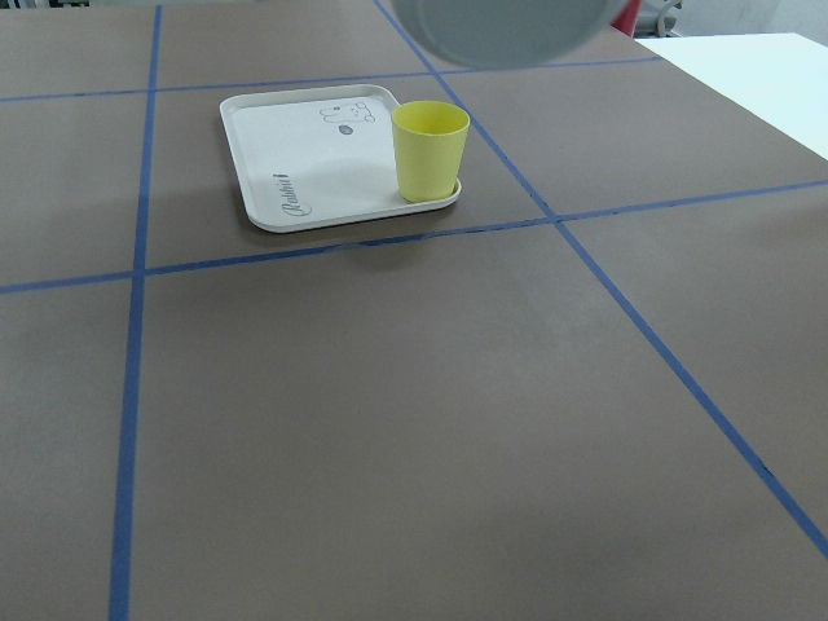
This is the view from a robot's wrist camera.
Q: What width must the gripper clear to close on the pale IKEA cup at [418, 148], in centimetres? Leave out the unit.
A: 7
